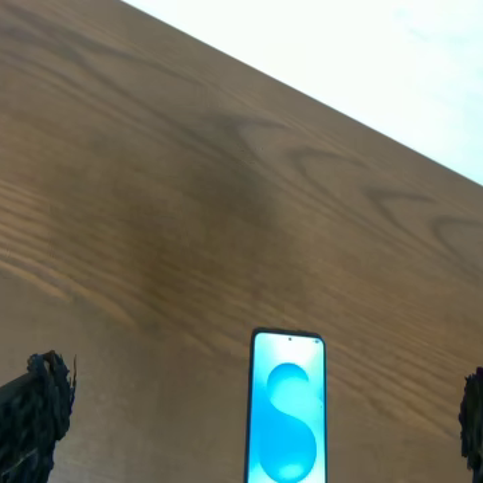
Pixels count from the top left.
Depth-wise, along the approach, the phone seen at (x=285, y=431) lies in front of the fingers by 204mm.
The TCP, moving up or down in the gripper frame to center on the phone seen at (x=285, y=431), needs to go 252mm down.
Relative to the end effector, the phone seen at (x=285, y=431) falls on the right.
